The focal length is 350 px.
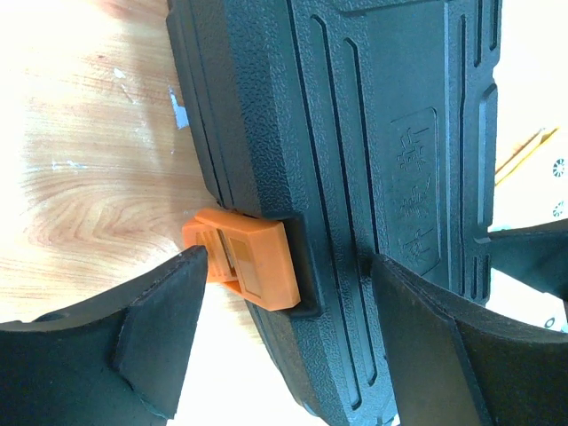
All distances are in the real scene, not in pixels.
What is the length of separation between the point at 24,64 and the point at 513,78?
1.109 ft

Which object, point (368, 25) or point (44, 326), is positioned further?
point (368, 25)

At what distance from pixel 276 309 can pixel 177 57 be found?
98 millimetres

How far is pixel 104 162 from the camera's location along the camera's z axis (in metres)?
0.138

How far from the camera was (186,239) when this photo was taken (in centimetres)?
14.4

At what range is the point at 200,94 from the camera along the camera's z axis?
114mm

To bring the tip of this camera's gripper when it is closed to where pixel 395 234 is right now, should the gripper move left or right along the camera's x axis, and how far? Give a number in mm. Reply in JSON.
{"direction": "right", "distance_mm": 45}

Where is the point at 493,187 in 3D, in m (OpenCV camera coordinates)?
(0.106, -0.015, 0.178)

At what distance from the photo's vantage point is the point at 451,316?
80mm

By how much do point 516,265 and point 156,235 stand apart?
0.217 m

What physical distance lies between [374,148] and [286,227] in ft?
0.141

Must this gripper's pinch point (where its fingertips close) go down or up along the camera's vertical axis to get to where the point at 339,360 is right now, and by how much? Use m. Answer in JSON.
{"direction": "down", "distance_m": 0.041}

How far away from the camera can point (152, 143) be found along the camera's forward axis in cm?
14.7

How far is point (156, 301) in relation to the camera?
0.312 ft

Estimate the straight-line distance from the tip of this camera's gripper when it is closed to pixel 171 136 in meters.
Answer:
0.073

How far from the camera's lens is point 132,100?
139mm

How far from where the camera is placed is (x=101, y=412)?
2.85 inches

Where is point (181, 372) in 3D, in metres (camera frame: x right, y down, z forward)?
(-0.037, 0.054, 0.118)

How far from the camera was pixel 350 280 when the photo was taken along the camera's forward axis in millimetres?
135

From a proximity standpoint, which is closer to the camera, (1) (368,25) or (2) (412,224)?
(1) (368,25)

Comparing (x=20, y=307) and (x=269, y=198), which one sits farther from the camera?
(x=20, y=307)

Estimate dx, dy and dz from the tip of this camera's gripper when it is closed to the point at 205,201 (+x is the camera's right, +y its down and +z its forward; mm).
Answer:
(-39, -26, 17)

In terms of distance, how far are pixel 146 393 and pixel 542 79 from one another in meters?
0.400

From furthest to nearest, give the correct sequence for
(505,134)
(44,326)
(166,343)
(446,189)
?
(505,134) > (446,189) > (166,343) > (44,326)

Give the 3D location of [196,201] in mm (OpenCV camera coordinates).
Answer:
(-44, -7, 164)

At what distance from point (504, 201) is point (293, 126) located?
28.4 cm

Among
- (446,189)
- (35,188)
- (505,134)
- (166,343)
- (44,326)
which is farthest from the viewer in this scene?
(505,134)
